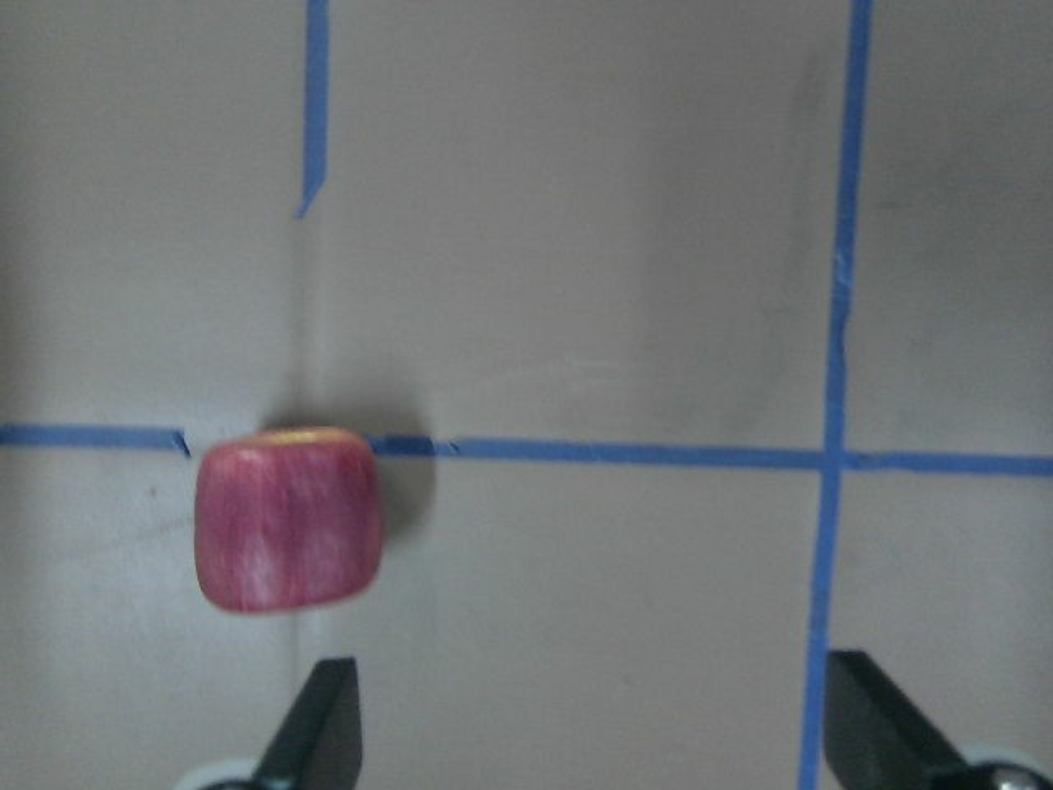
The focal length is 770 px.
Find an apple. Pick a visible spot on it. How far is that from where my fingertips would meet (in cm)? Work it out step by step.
Where the fingertips would meet: at (586, 670), depth ≈ 16.0 cm
Apple: at (287, 506), depth ≈ 29.5 cm
Ahead = object depth − fingertip depth = 29.5 − 16.0 = 13.5 cm
Right of the fingertips ≈ -10.5 cm
Down from the fingertips ≈ -1.5 cm
Distance = √(ahead² + right² + down²) = √(13.5² + (-10.5)² + (-1.5)²) = 17.2 cm
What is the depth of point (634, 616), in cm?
36.6
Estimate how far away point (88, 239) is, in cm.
33.3
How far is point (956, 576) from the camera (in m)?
0.375
